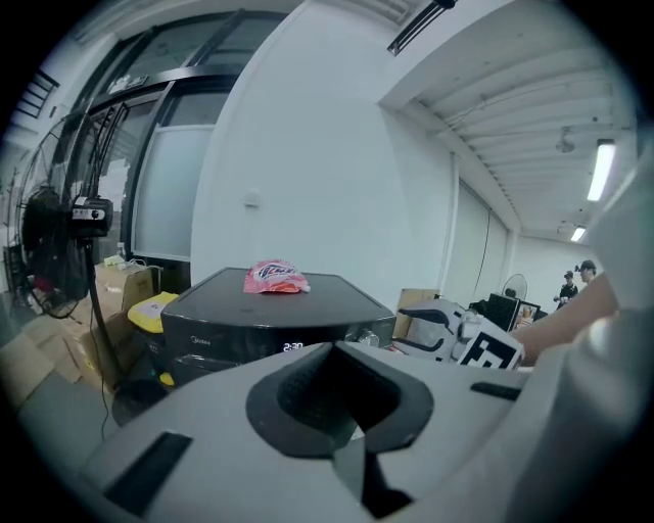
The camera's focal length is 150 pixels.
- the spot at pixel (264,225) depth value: 92.1 centimetres
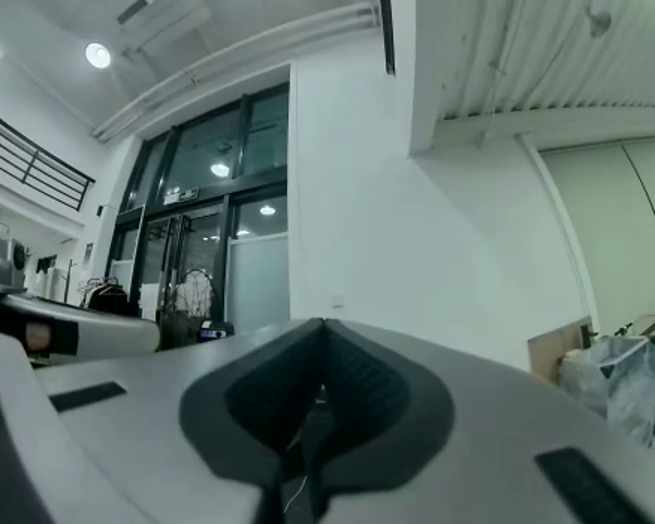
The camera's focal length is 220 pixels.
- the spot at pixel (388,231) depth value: 169.3 centimetres
